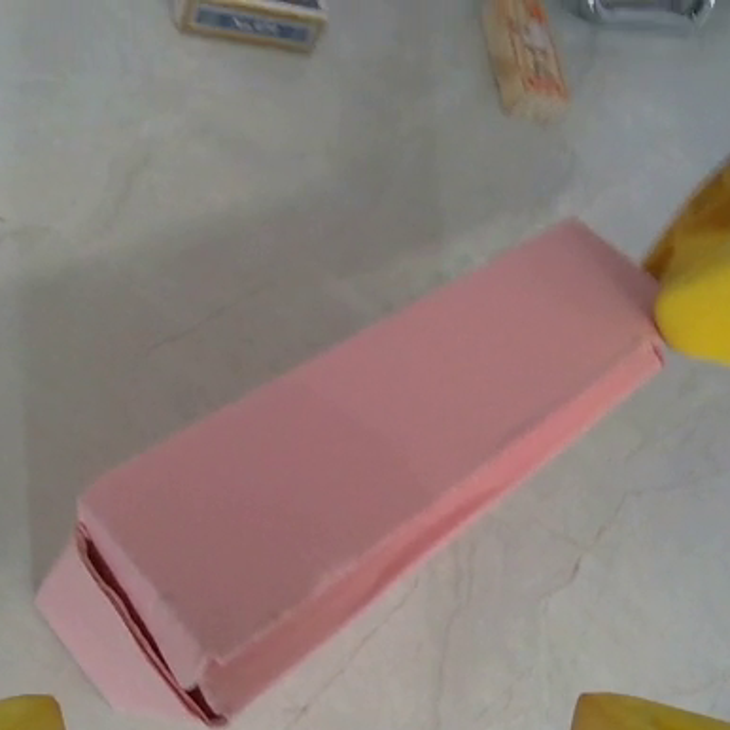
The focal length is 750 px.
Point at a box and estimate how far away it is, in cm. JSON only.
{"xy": [243, 538], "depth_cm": 12.7}
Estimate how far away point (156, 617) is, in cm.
12.4
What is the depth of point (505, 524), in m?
0.285
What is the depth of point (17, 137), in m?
0.252
